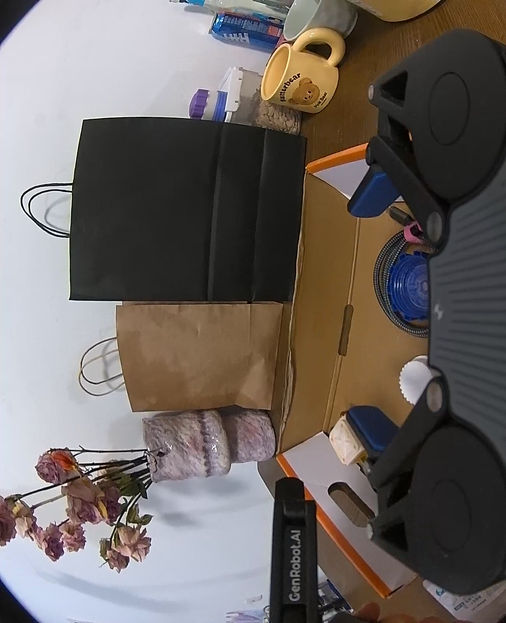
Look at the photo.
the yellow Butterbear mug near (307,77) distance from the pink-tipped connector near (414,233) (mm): 259
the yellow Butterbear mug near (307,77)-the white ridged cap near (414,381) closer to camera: white ridged cap
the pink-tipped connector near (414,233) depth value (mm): 203
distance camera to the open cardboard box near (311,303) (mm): 292
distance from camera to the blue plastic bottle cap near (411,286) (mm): 210
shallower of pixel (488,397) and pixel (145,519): pixel (488,397)
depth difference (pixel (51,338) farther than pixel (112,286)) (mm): 58
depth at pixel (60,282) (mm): 383
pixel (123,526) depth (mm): 350
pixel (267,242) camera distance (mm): 402
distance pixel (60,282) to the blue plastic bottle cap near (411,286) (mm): 506
